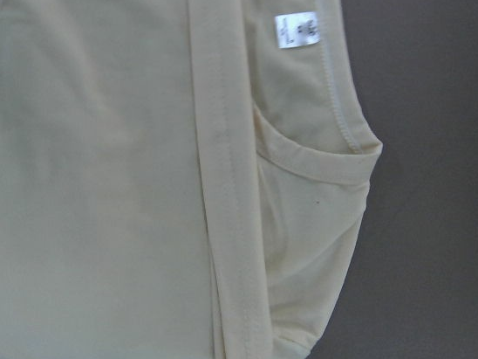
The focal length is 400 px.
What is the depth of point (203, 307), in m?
0.25
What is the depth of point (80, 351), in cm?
25.9
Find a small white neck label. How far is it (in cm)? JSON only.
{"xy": [297, 29], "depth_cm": 25.1}
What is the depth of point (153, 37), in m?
0.25
